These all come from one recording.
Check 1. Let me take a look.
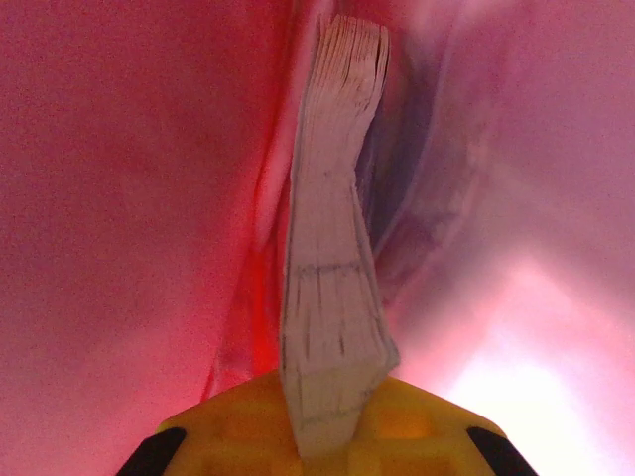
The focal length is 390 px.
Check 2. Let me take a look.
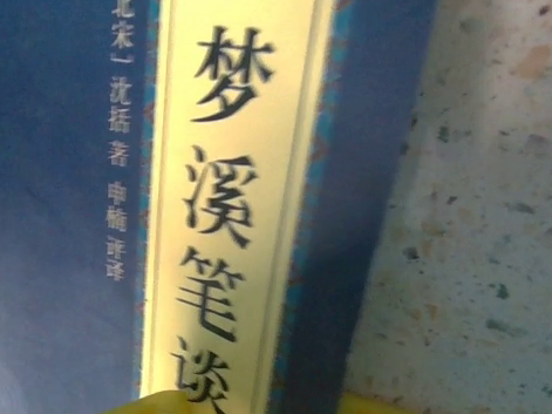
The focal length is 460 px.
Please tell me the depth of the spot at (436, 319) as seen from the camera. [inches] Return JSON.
{"answer_in": 3.1}
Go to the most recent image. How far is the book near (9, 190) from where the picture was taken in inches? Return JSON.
{"answer_in": 3.9}
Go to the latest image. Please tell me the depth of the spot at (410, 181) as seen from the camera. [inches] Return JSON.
{"answer_in": 2.9}
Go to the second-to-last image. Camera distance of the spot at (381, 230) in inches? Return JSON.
{"answer_in": 6.0}
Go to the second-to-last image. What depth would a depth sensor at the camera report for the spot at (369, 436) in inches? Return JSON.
{"answer_in": 2.4}
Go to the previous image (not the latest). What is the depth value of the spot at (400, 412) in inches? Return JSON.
{"answer_in": 2.8}
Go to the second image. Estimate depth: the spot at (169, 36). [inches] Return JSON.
{"answer_in": 3.0}
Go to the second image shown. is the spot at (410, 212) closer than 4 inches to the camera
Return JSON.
{"answer": true}
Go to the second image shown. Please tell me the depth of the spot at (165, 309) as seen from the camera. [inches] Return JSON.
{"answer_in": 3.4}
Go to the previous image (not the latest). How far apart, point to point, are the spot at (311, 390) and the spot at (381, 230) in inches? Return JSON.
{"answer_in": 4.0}
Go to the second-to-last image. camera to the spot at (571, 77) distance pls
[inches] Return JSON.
{"answer_in": 4.1}
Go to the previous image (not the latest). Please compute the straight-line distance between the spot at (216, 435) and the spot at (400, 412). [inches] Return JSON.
{"answer_in": 1.3}
